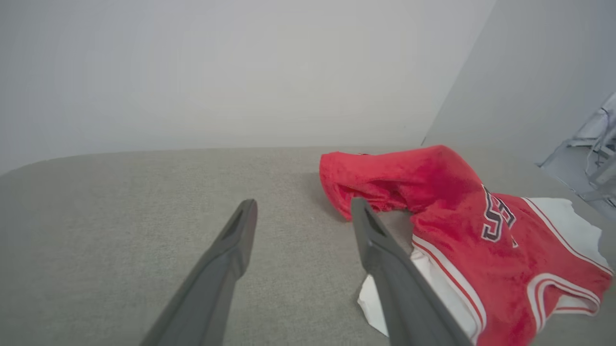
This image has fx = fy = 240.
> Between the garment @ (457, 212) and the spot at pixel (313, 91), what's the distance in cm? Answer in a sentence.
The garment @ (457, 212) and the spot at pixel (313, 91) are 40.7 centimetres apart.
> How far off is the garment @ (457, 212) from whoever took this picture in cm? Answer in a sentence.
The garment @ (457, 212) sits 26.8 centimetres from the camera.
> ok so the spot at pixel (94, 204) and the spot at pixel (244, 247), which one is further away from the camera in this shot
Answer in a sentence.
When the spot at pixel (94, 204) and the spot at pixel (244, 247) are compared by camera distance, the farther is the spot at pixel (94, 204).
